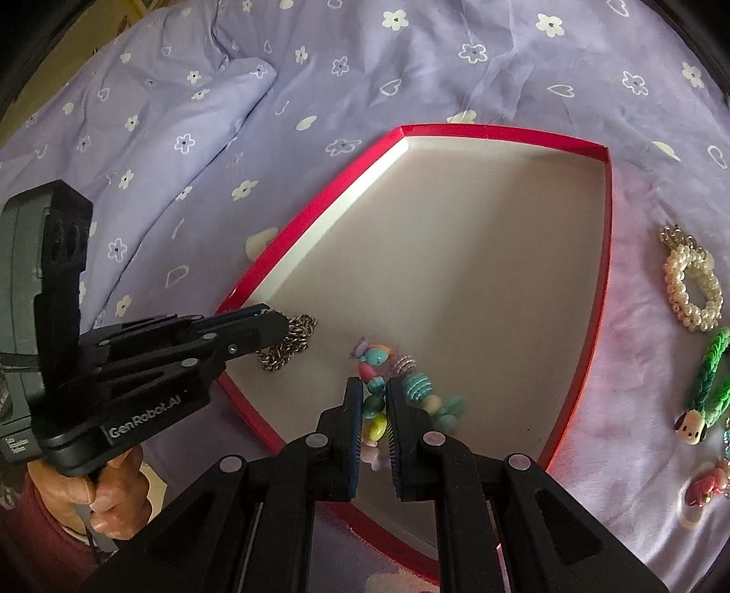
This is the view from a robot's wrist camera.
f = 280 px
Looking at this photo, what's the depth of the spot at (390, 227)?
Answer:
It's 7.9in away.
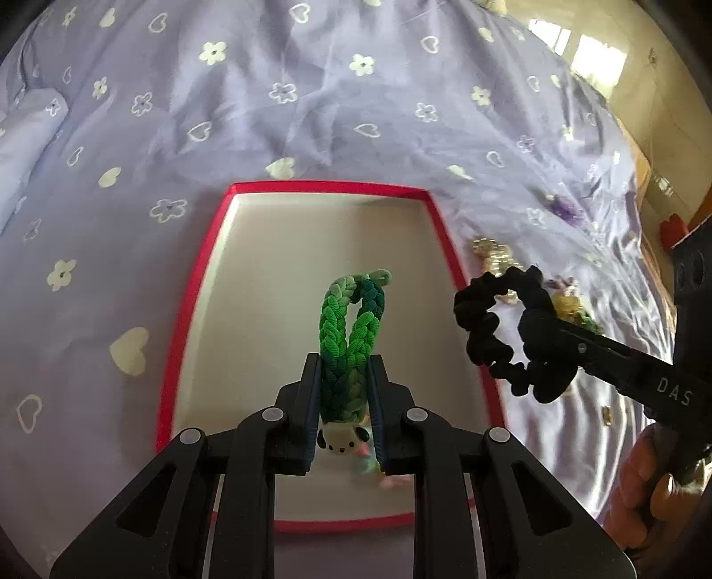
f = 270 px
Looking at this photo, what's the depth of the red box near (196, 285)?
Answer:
It's 7.4in away.
